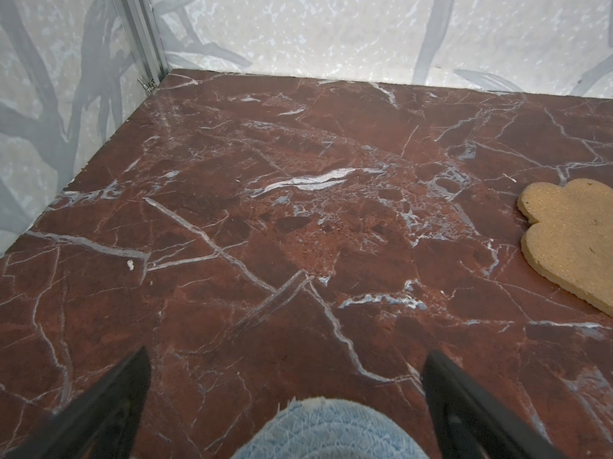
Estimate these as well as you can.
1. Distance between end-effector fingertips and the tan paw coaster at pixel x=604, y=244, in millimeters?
253 millimeters
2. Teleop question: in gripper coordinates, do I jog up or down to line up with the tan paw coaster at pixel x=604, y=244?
down
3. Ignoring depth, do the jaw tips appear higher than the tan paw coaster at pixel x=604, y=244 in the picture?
no
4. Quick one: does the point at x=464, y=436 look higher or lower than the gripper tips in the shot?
lower
